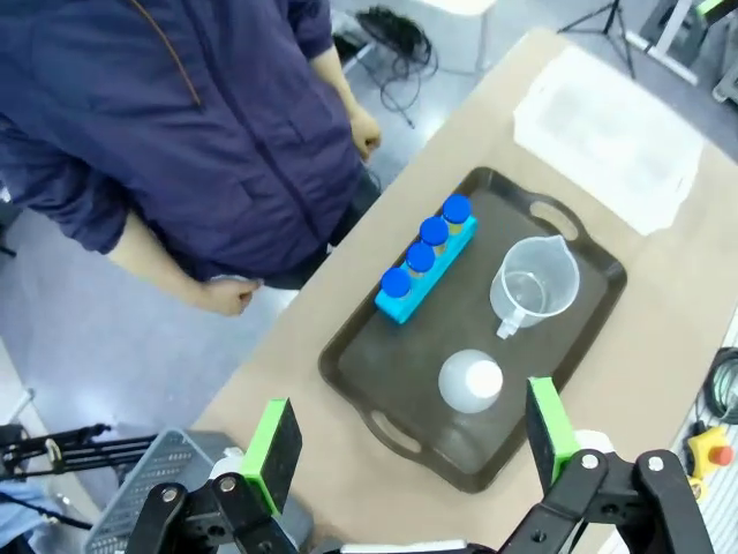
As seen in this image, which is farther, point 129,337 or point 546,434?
point 129,337

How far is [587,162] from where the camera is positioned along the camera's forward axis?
58.5cm

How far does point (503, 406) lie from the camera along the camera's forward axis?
1.758 ft

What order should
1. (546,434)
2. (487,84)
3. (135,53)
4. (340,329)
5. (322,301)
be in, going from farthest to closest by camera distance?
(487,84) → (322,301) → (340,329) → (135,53) → (546,434)

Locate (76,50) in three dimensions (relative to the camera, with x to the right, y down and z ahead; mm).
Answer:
(-281, -222, 282)

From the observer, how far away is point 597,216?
58.8 cm

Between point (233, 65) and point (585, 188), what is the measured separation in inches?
21.25

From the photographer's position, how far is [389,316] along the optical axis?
578 mm

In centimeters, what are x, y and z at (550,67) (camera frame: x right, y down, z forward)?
(29.5, -35.6, 58.4)

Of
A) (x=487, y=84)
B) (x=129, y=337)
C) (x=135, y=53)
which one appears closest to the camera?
(x=135, y=53)

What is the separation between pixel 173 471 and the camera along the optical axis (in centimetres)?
53.4

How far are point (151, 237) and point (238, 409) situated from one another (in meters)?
0.290

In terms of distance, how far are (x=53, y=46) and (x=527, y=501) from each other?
77.3 cm

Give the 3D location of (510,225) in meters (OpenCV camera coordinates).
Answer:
(0.206, -0.086, 0.597)

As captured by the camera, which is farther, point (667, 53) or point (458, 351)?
point (667, 53)

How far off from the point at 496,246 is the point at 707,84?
2222mm

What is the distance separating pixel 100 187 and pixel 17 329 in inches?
83.67

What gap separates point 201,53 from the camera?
38.0 cm

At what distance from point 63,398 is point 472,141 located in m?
2.065

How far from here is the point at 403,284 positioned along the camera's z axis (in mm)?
479

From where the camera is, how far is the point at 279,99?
49.9cm

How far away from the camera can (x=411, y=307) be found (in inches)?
22.04

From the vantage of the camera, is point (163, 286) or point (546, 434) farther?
point (163, 286)
